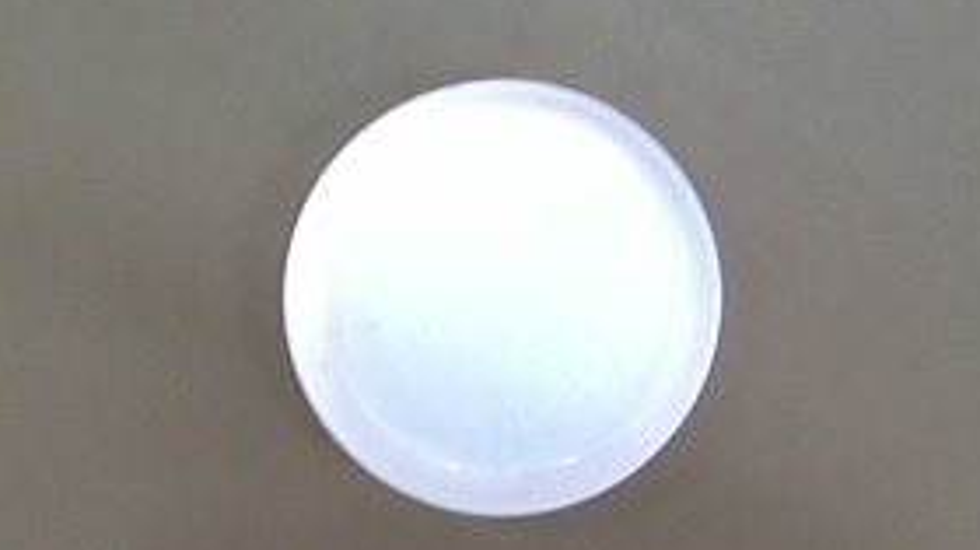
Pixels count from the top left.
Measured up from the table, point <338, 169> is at 18 mm.
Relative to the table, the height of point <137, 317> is 0 mm.
